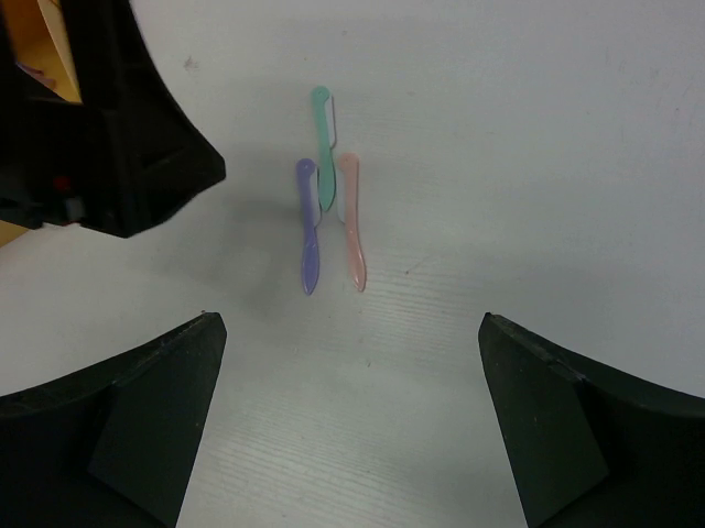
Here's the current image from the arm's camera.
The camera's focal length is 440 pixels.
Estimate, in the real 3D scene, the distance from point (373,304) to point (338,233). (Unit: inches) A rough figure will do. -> Approximately 2 inches.
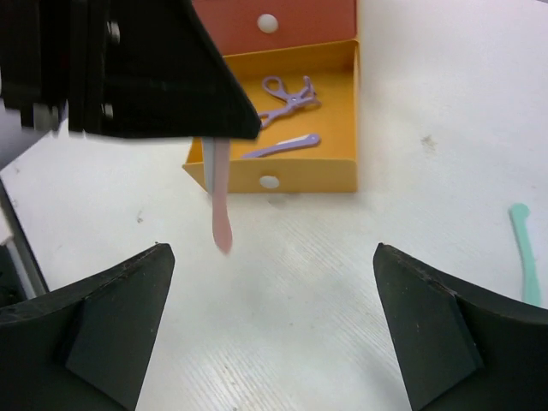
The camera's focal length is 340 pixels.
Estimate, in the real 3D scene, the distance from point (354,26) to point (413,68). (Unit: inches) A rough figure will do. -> Approximately 5 inches.
